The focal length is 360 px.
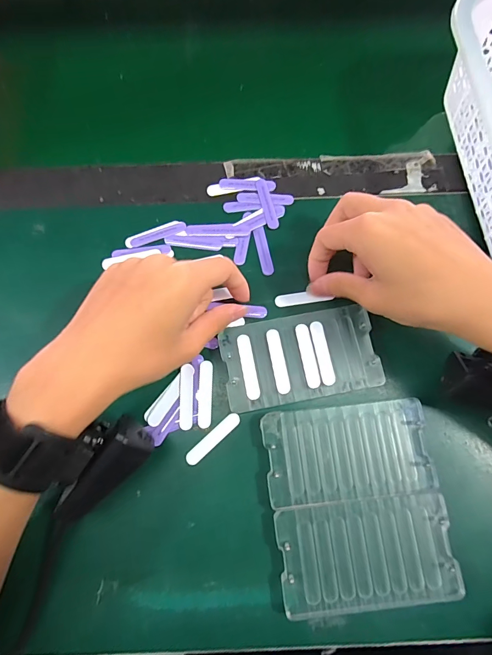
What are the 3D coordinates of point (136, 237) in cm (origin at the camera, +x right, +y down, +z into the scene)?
(-9.7, -8.0, 32.0)

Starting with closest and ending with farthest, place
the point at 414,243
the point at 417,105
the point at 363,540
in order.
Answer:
the point at 414,243 < the point at 363,540 < the point at 417,105

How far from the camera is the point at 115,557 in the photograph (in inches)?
10.27

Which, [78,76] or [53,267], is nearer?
[53,267]

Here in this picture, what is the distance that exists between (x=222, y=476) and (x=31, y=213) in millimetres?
285

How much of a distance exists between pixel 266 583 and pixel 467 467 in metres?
0.17

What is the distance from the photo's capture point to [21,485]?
0.638 feet

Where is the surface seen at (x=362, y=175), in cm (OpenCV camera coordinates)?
(10.9, -14.2, 33.6)

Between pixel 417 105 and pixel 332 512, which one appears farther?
pixel 417 105

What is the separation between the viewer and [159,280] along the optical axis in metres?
0.22

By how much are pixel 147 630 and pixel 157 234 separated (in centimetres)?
30.2

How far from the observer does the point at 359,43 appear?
36.6 centimetres

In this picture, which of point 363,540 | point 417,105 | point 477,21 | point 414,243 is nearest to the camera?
point 414,243

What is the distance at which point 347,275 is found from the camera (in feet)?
0.92

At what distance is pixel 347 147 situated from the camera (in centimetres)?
36.2

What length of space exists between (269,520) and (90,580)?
0.13 m

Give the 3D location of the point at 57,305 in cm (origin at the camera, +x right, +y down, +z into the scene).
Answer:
(-16.1, -1.9, 30.9)

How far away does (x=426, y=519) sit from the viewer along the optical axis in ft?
0.85

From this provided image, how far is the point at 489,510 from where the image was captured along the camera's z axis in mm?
270

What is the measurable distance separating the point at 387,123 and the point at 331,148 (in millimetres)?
57

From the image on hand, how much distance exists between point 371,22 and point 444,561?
49.2 centimetres

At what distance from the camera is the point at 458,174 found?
1.099ft
